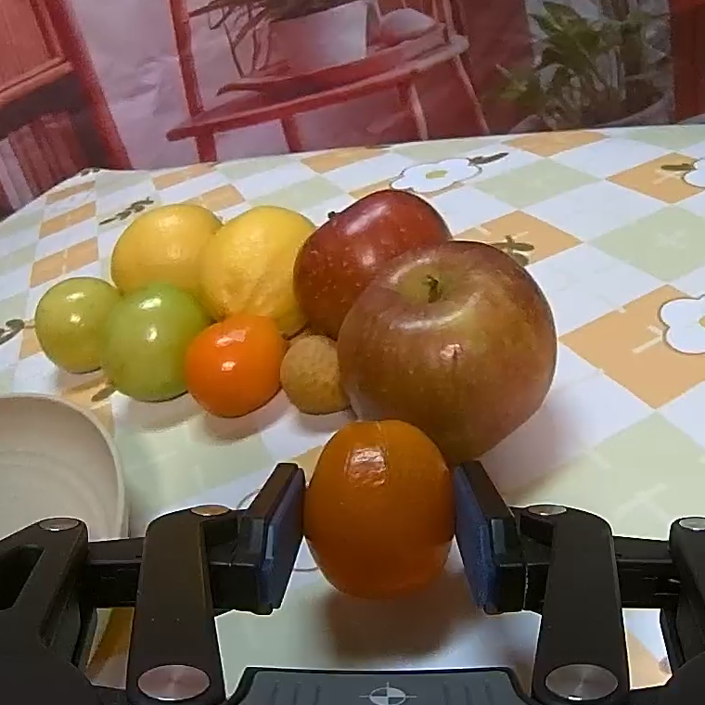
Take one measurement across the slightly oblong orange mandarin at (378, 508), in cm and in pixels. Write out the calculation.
True size ≈ 3.8 cm
Opposite edges: (378, 421), (378, 599)
Apparent size = 599 - 421 = 178 px
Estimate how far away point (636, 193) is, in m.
0.34
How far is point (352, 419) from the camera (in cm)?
24.0
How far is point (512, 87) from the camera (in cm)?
104.6
